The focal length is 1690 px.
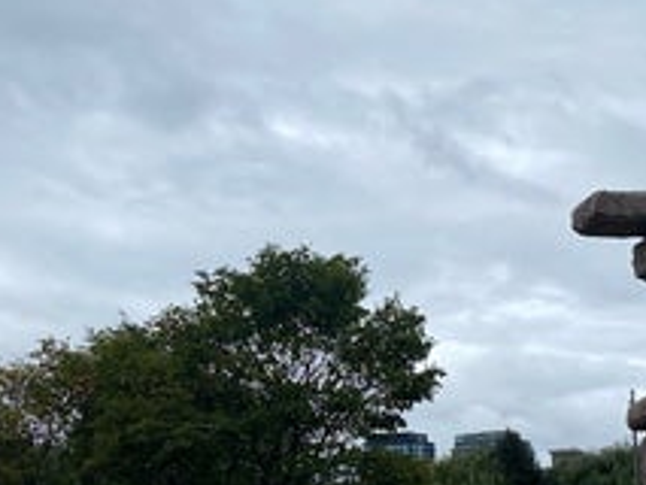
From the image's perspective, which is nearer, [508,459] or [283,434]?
[283,434]

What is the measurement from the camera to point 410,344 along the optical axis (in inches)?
1243

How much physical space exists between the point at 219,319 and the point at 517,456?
20721 millimetres

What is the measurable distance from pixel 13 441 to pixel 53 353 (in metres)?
2.06

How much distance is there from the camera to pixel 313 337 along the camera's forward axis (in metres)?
31.6

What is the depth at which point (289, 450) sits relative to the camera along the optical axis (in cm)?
3189

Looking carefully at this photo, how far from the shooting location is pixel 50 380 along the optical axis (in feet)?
117

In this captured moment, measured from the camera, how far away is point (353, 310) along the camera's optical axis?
104ft

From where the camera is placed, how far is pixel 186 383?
31697 mm

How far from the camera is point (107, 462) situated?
31559mm

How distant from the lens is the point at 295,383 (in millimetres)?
31047

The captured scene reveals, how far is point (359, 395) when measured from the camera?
3102 cm

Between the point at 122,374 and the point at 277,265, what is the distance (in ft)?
11.8

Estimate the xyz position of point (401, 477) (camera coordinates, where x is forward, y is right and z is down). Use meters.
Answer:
(31.50, 1.47, 4.38)

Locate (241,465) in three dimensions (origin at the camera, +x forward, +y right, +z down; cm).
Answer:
(3193, -155, 421)

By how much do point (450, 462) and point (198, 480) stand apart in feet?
63.5

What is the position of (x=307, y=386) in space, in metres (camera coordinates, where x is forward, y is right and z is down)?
(31.08, -0.28, 2.65)

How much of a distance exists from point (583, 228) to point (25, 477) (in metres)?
15.0

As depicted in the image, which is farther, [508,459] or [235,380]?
[508,459]

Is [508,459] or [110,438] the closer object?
[110,438]

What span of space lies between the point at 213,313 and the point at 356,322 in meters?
2.74
